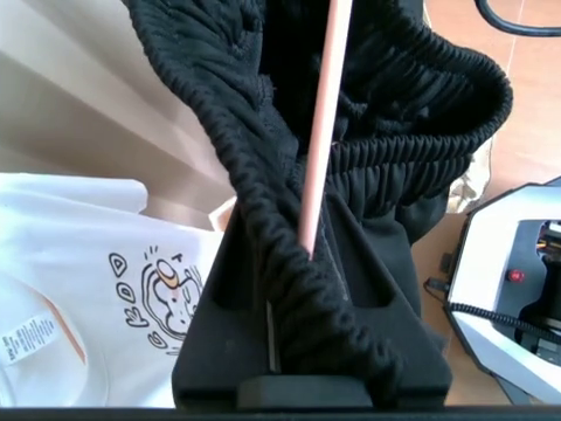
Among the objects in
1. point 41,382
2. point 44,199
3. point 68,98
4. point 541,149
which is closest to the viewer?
point 41,382

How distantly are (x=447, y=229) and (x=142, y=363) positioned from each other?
3.445 ft

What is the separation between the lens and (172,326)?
0.529m

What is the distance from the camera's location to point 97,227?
0.480m

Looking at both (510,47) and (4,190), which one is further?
(510,47)

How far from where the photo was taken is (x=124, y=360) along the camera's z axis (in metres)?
0.385

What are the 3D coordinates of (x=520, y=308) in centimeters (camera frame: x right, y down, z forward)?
(56.7, 23.1, 92.9)

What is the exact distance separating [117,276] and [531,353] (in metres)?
0.948

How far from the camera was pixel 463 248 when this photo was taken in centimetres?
96.7

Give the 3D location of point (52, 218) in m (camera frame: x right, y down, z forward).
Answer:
(-0.255, 0.008, 0.410)

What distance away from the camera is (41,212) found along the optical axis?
1.309ft

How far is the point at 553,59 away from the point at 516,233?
660 mm

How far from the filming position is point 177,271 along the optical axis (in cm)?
61.4

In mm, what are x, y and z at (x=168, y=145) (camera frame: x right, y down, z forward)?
(-257, -149, 861)

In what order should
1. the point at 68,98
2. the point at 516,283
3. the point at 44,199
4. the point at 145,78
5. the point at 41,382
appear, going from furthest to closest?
the point at 516,283, the point at 145,78, the point at 68,98, the point at 44,199, the point at 41,382

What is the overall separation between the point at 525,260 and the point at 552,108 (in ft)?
1.861

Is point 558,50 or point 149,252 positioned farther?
point 558,50

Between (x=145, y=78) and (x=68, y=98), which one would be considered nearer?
(x=68, y=98)

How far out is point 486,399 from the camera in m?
1.122

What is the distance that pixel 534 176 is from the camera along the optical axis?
1195 mm

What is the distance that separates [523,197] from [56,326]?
101.3 cm

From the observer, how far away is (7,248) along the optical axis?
13.05 inches

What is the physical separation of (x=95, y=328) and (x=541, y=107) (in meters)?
1.375
